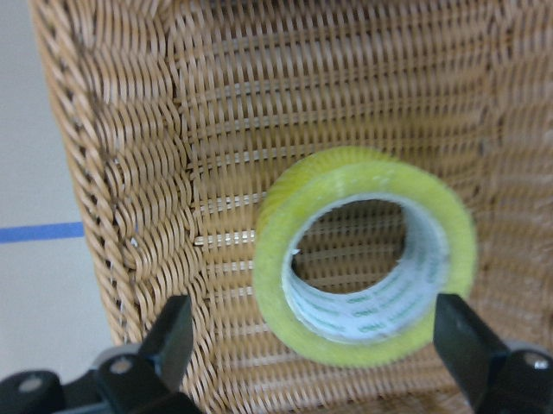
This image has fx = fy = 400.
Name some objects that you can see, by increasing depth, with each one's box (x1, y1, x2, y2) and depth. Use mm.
- yellow tape roll: [253, 147, 476, 367], 220 mm
- brown wicker basket: [31, 0, 553, 413], 224 mm

